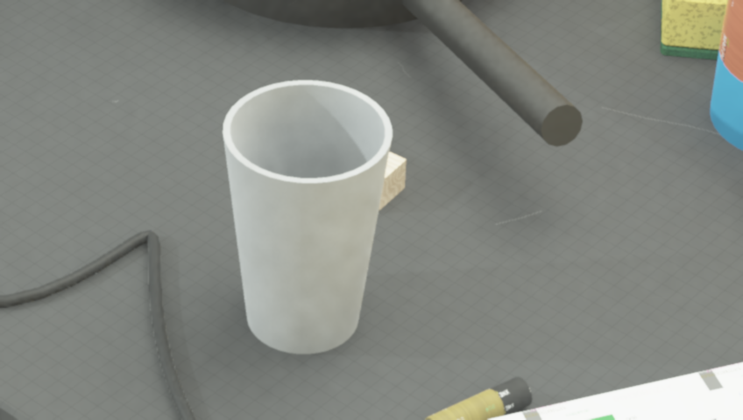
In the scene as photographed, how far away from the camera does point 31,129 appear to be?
125.2cm

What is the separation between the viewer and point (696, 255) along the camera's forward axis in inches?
47.03

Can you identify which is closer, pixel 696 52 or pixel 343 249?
pixel 343 249

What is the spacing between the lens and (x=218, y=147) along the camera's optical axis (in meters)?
1.25

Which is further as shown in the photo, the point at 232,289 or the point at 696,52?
the point at 696,52

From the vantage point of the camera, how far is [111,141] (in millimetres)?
1247

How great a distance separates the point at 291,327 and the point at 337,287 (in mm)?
31

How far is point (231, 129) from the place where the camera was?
1084mm

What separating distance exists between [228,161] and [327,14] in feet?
0.85

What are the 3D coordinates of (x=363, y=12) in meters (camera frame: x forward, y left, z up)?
(1.317, 0.004, 0.106)

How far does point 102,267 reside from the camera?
1165mm

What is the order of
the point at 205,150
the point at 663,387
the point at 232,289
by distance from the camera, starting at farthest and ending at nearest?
the point at 205,150
the point at 232,289
the point at 663,387

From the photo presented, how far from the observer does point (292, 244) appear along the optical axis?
107.8cm

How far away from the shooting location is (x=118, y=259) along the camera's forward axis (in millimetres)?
1174

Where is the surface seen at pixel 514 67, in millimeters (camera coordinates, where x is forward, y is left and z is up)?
(1196, -70, 69)

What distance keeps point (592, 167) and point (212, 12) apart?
237 mm
